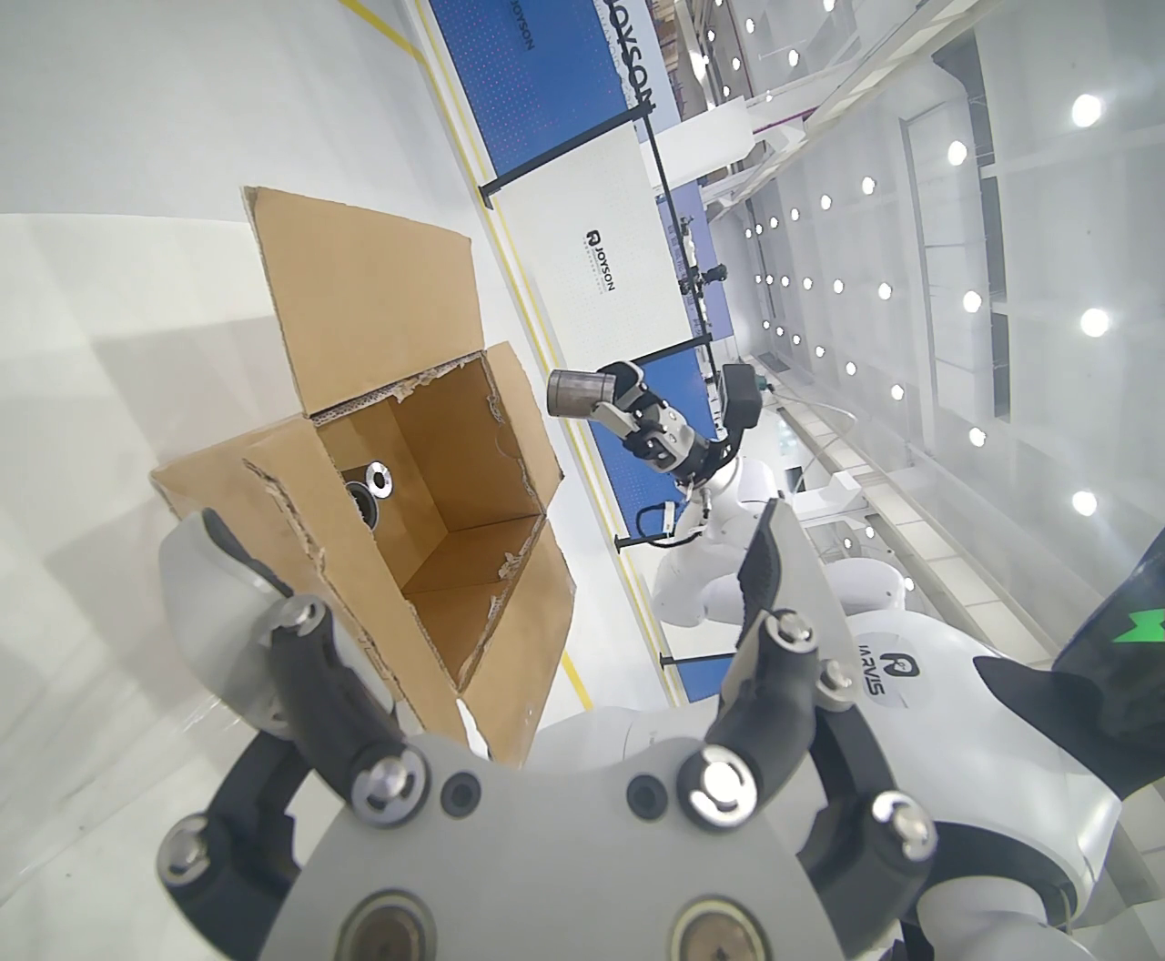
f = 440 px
how wide would u say the metal cylinder is
I need it in inches.
~2.7 inches
Tell me the distance from the camera to the metal cylinder. I need it in inches.
~18.2 inches
